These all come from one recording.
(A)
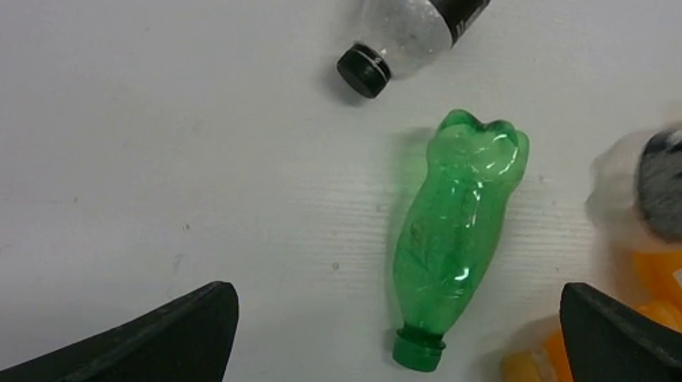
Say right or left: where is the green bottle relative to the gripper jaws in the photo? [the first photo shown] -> Right.
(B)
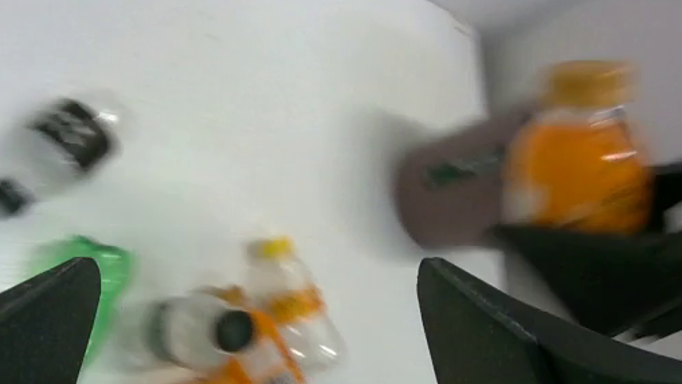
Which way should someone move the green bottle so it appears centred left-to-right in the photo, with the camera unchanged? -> Right.
